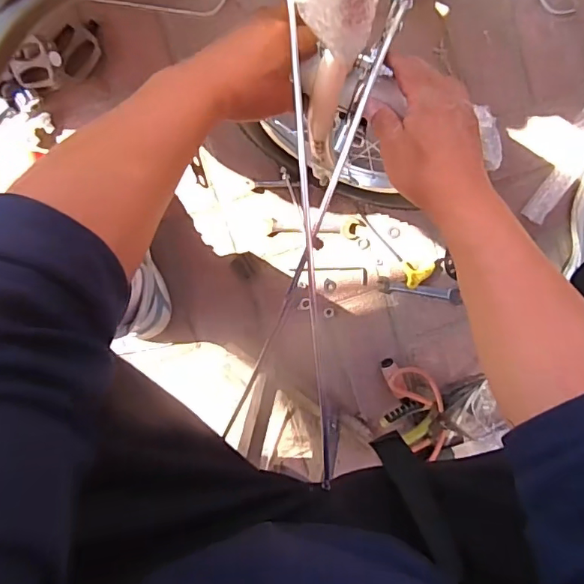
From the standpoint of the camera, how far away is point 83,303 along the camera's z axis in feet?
0.84

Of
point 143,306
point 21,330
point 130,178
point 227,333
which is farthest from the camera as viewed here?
point 227,333

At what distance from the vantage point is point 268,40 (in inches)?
14.56

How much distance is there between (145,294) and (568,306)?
521 millimetres

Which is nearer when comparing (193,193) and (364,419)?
(193,193)

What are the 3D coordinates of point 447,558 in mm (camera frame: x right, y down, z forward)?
(116, 195, 392)

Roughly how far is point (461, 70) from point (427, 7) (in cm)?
10.9

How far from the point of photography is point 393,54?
404mm

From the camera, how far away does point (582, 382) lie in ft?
1.04

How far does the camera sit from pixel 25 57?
0.65 m

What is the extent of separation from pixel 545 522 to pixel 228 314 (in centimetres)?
51.9

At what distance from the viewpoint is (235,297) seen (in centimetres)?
76.2

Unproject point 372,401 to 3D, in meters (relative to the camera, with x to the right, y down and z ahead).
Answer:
(0.130, 0.172, 0.822)

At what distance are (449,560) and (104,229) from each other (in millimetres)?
340

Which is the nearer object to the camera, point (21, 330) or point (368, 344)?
point (21, 330)

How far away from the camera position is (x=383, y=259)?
2.543ft

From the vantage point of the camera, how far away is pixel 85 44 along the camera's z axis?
64.6 centimetres

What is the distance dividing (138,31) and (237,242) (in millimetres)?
329

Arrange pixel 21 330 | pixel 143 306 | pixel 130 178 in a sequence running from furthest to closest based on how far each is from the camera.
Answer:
pixel 143 306, pixel 130 178, pixel 21 330

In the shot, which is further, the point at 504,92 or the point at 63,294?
the point at 504,92

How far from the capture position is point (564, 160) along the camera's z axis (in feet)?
2.46

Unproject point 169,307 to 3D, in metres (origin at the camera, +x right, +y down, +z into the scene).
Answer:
(-0.179, 0.020, 0.750)

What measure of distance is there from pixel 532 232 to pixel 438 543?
1.790 feet
